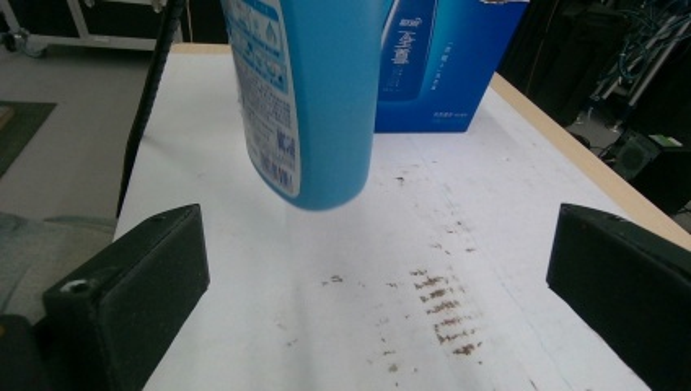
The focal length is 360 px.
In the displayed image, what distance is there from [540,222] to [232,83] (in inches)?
15.88

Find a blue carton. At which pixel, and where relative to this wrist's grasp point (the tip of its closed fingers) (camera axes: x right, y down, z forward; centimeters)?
(448, 65), offset (10.5, -14.8, 27.4)

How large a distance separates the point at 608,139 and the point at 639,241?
2.324 metres

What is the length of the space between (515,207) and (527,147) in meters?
0.136

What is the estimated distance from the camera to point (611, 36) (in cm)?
166.0

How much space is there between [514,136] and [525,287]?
0.839ft

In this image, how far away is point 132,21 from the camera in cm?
158.7

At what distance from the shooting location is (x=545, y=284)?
0.297m

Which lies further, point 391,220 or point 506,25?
point 506,25

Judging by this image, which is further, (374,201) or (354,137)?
(374,201)

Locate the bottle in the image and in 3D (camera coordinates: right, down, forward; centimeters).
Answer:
(315, 98), at (-1.1, -3.7, 13.6)

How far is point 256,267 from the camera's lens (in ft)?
0.883

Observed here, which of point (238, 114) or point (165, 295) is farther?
point (238, 114)

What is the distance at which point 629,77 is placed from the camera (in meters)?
1.851

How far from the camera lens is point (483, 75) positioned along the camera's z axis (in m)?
0.406

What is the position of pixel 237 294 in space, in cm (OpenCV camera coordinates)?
(-7.6, 7.0, 25.1)

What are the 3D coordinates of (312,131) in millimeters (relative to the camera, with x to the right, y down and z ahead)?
(-13, -26, 145)

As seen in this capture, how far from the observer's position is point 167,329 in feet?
0.240

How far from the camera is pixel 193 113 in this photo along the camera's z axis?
0.407 m
